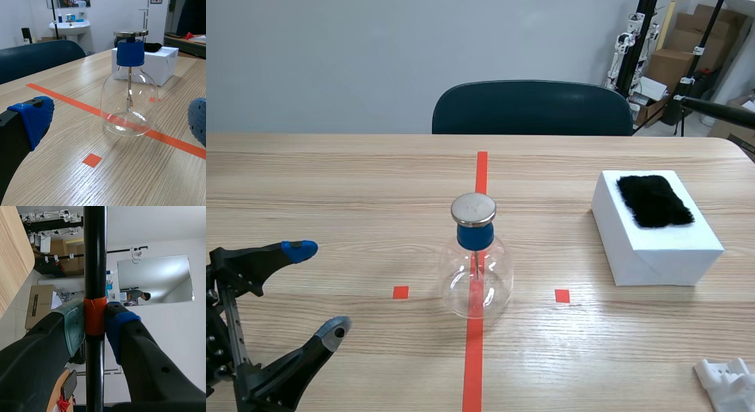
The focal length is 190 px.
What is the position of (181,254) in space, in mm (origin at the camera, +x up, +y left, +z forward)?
(703, -1022, 2418)

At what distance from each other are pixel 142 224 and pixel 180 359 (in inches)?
66.07

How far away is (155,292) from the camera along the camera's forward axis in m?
2.51

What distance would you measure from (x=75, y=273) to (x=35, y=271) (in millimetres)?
467

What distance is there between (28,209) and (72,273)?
2.753 ft

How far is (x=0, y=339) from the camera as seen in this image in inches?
59.53

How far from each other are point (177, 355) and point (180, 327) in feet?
1.15

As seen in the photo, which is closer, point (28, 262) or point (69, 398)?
point (28, 262)

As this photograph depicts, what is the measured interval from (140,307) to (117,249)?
2.758 ft

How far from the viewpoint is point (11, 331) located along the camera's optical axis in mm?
1661

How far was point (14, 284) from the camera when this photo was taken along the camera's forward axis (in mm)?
493

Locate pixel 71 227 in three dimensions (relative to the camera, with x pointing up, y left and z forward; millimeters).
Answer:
(749, 289, 1760)

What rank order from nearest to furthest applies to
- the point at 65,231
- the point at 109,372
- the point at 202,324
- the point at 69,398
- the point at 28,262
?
the point at 28,262 → the point at 69,398 → the point at 65,231 → the point at 109,372 → the point at 202,324

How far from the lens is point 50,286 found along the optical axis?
208.5 centimetres

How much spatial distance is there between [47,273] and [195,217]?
179.1 cm

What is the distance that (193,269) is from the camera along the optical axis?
2393mm

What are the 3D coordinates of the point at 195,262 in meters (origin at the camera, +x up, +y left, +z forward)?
(0.602, -1.191, 2.390)

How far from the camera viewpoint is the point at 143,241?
2469 mm

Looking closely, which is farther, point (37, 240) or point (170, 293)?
point (170, 293)

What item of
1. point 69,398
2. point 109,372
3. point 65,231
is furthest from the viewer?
point 109,372

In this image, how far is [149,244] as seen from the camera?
249.2 centimetres

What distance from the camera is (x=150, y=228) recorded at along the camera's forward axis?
2.15 m

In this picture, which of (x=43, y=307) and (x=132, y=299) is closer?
(x=43, y=307)
